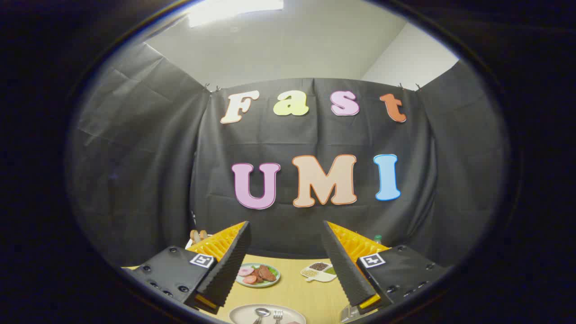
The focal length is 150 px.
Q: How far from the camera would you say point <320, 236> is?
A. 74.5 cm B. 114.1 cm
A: A
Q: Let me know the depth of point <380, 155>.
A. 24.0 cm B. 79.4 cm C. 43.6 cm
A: B
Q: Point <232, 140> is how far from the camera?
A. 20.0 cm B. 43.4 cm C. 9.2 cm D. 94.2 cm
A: D
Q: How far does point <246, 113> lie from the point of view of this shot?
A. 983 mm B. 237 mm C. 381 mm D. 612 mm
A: A
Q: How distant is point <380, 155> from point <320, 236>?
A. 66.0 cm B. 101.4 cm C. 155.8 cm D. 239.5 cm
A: A
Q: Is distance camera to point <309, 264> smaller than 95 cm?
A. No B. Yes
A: B
